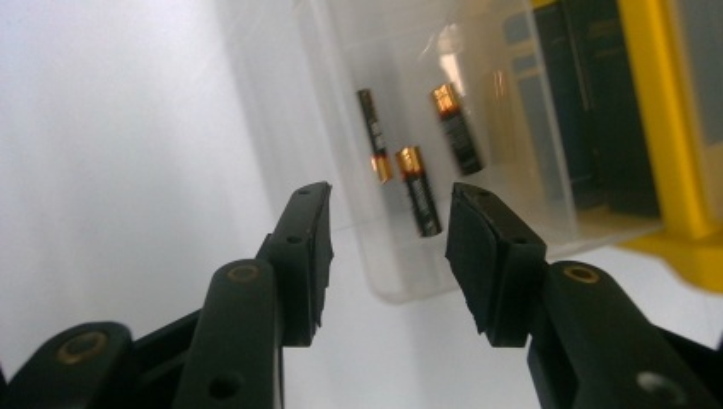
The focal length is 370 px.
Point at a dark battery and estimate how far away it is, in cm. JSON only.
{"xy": [410, 162], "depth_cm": 21.5}
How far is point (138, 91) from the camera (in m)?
0.21
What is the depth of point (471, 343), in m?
0.25
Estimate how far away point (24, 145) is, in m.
0.21
